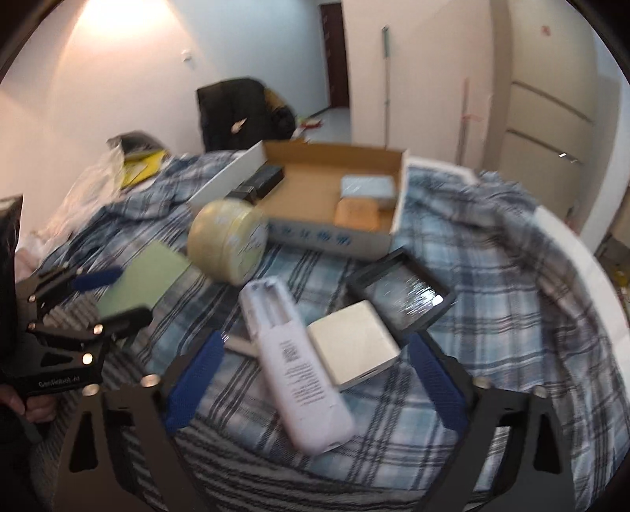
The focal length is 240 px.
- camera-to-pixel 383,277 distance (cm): 21.0
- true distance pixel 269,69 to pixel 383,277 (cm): 311.6
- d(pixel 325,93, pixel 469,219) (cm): 445.6
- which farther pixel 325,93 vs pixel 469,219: pixel 325,93
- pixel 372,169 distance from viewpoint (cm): 33.4
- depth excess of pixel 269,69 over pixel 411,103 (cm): 97.7
